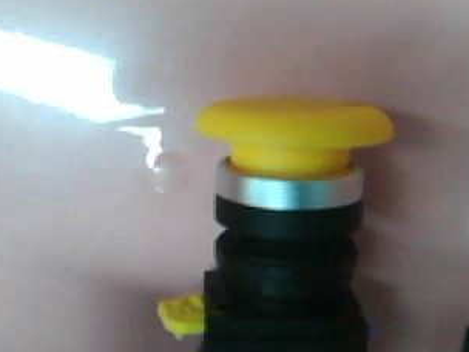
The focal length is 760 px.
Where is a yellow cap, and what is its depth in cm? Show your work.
Location: (283, 136)
Opposite edges: (218, 138), (391, 138)
Apparent span = 391 - 218 = 173 px
Physical span ≈ 3.3 cm
Distance = focal length * physical span / apparent span = 760 * 3.3 / 173 = 14.5 cm
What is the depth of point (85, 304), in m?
0.174
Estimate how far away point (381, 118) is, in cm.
14.3
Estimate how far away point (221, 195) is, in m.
0.146
